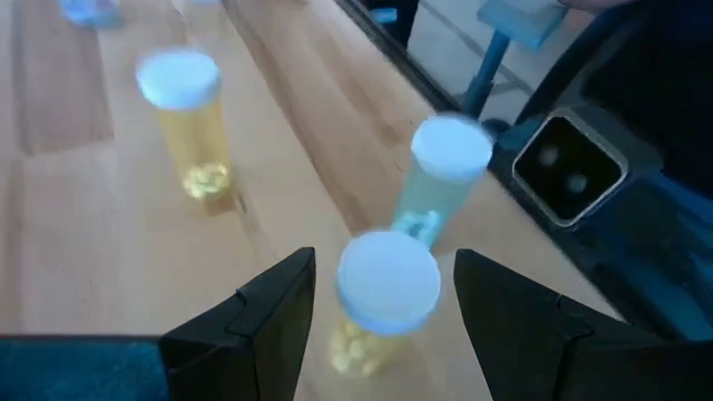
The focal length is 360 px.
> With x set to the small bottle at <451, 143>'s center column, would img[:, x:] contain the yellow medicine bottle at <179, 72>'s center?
no
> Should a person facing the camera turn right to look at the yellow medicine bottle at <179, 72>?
yes
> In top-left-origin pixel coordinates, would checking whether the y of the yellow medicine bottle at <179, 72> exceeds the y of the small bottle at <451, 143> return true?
no
